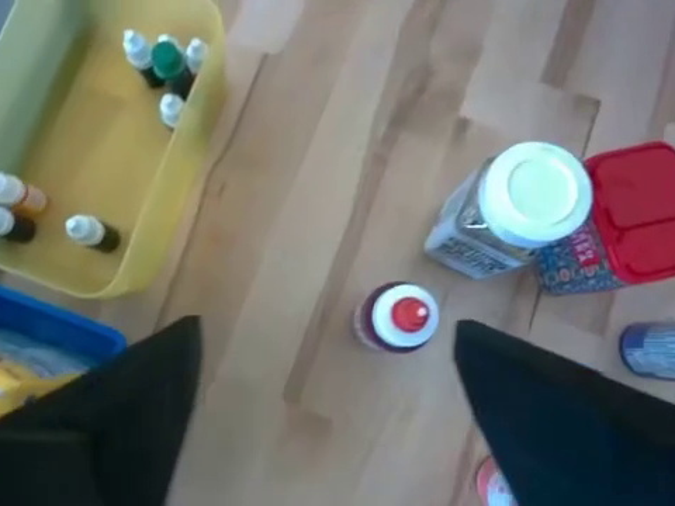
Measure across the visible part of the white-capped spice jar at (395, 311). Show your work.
Actual size ≈ 3.2 cm
Edges: (395, 281), (395, 352)
Size in the image = 352 - 281 = 71 px
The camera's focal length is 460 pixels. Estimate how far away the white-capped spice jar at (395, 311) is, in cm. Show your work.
Depth = focal length · actual size / size in the image = 460 · 3.2 / 71 = 20.7 cm
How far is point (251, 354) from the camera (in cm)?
29.4
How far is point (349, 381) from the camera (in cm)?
28.8
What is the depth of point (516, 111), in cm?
31.2
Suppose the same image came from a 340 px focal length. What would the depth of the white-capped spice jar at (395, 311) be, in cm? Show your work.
Depth = focal length · actual size / size in the image = 340 · 3.2 / 71 = 15.3 cm
